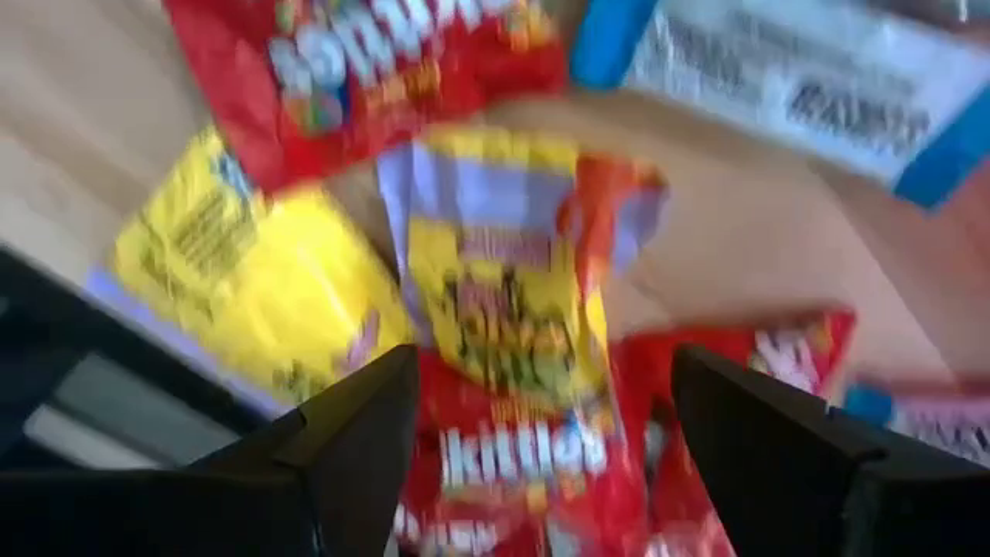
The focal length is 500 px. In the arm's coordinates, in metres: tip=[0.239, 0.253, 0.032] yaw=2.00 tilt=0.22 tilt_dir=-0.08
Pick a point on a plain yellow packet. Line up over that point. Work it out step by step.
Plain yellow packet: at (256, 287)
Where the gripper would land: (554, 334)
Gap right in the image: about -0.080 m
Gap up in the image: about 0.001 m
Image right, in the arm's axes = (cos(yaw), sin(yaw)) = (cos(2.00), sin(2.00)) = (-0.416, 0.909)
Image up, in the arm's axes = (-sin(yaw), cos(yaw)) = (-0.909, -0.416)
Move = gap right * image right + gap up * image up = -0.080 * (-0.416, 0.909) + 0.001 * (-0.909, -0.416) = (0.032, -0.073) m
Target = tip + move = (0.239, 0.253) + (0.032, -0.073) = (0.271, 0.180) m
Length of the move = sqrt(0.032^2 + (-0.073)^2) = 0.080 m
Lined up before moving (within 0.02 m)? 0.080 >= 0.02, so no
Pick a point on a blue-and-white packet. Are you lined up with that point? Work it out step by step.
Blue-and-white packet: at (805, 70)
Where the gripper would land: (554, 334)
Gap right in the image: about 0.047 m
Gap up in the image: about 0.057 m
Image right, in the arm's axes = (cos(yaw), sin(yaw)) = (cos(2.00), sin(2.00)) = (-0.416, 0.909)
Image up, in the arm's axes = (-sin(yaw), cos(yaw)) = (-0.909, -0.416)
Move = gap right * image right + gap up * image up = 0.047 * (-0.416, 0.909) + 0.057 * (-0.909, -0.416) = (-0.071, 0.019) m
Target = tip + move = (0.239, 0.253) + (-0.071, 0.019) = (0.168, 0.272) m
Length of the move = sqrt((-0.071)^2 + 0.019^2) = 0.073 m
Lined up (within 0.02 m)? 0.073 >= 0.02, so no
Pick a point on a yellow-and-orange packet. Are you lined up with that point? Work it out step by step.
Yellow-and-orange packet: at (503, 294)
Where the gripper would land: (554, 334)
Gap right in the image: about -0.012 m
Gap up in the image: about 0.007 m
Image right, in the arm's axes = (cos(yaw), sin(yaw)) = (cos(2.00), sin(2.00)) = (-0.416, 0.909)
Image up, in the arm's axes = (-sin(yaw), cos(yaw)) = (-0.909, -0.416)
Move = gap right * image right + gap up * image up = -0.012 * (-0.416, 0.909) + 0.007 * (-0.909, -0.416) = (-0.001, -0.014) m
Target = tip + move = (0.239, 0.253) + (-0.001, -0.014) = (0.238, 0.239) m
Length of the move = sqrt((-0.001)^2 + (-0.014)^2) = 0.014 m
Lined up (within 0.02 m)? 0.014 < 0.02, so yes
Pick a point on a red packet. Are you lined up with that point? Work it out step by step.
Red packet: at (526, 464)
Where the gripper would land: (554, 334)
Gap right in the image: about -0.005 m
Gap up in the image: about -0.050 m
Image right, in the arm's axes = (cos(yaw), sin(yaw)) = (cos(2.00), sin(2.00)) = (-0.416, 0.909)
Image up, in the arm's axes = (-sin(yaw), cos(yaw)) = (-0.909, -0.416)
Move = gap right * image right + gap up * image up = -0.005 * (-0.416, 0.909) + (-0.050) * (-0.909, -0.416) = (0.048, 0.016) m
Target = tip + move = (0.239, 0.253) + (0.048, 0.016) = (0.287, 0.269) m
Length of the move = sqrt(0.048^2 + 0.016^2) = 0.051 m
Lined up (within 0.02 m)? 0.051 >= 0.02, so no
